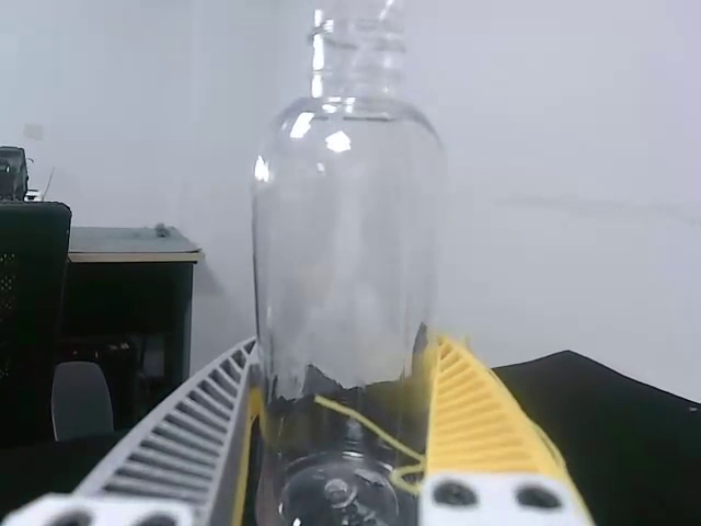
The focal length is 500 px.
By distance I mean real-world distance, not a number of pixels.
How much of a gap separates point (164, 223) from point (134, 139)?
0.265 meters

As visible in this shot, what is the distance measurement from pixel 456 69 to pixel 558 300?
0.339 m

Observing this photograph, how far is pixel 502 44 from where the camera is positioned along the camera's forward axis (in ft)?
2.042

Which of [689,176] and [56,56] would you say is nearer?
[689,176]

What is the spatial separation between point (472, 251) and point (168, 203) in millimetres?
1163

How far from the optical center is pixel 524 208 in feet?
1.964

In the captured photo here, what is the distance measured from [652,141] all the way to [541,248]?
15.6 centimetres

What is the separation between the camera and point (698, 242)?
1.479 ft

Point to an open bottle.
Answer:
(347, 275)

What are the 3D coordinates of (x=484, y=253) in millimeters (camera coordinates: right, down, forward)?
(192, -4, 652)

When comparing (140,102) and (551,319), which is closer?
(551,319)

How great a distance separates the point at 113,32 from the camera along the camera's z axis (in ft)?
4.794

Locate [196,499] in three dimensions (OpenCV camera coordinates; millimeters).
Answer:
(-27, 46, 96)

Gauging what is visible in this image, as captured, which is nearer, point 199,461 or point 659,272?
point 199,461

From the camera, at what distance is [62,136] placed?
1.491 meters

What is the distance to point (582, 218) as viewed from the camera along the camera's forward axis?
1.770ft

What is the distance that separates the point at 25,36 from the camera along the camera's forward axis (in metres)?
1.433

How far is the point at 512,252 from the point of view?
0.616 meters
